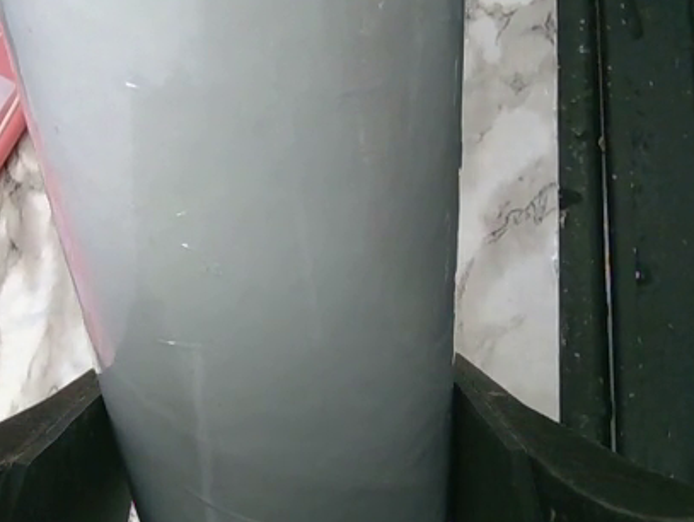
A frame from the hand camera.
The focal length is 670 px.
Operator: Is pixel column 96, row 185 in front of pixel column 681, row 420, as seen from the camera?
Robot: Yep.
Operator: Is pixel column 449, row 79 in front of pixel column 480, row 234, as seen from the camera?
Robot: Yep.
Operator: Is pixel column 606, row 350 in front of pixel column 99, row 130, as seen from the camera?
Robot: Nope.
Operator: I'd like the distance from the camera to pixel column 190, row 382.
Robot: 8.9 centimetres.
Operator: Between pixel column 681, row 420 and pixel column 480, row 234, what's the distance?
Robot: 12.0 centimetres.
